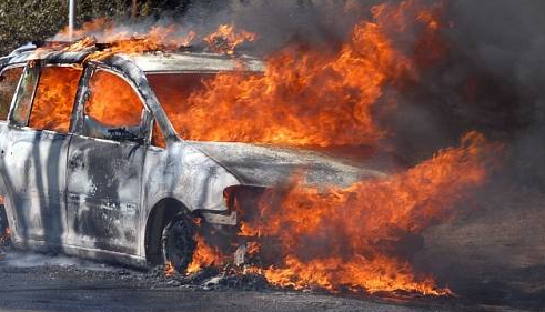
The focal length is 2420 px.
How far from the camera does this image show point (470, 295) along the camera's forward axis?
17534 mm

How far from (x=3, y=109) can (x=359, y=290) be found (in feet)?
17.0

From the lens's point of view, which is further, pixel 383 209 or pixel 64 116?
pixel 64 116

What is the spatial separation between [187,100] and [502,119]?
3.59m

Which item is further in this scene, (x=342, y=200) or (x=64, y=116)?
(x=64, y=116)

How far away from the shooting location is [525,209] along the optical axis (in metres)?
27.7

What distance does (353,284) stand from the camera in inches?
657

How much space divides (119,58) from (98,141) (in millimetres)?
766

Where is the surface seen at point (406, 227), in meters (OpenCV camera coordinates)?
(0.93, 0.49, 16.73)

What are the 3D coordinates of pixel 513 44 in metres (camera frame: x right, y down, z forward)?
(1.90, -0.88, 19.18)

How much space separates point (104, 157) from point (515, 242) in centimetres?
696

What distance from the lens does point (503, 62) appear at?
19351mm

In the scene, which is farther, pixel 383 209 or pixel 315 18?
pixel 315 18

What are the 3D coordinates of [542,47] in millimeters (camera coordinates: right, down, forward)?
(2151, -868, 19372)

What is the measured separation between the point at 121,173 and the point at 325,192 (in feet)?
7.30

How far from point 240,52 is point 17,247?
2476 mm

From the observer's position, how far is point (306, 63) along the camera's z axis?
18597mm

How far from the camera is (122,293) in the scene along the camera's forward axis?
16463 millimetres

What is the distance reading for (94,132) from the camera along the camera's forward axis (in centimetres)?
1854

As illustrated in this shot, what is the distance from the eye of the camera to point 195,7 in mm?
31106

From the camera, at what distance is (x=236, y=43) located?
1980 centimetres
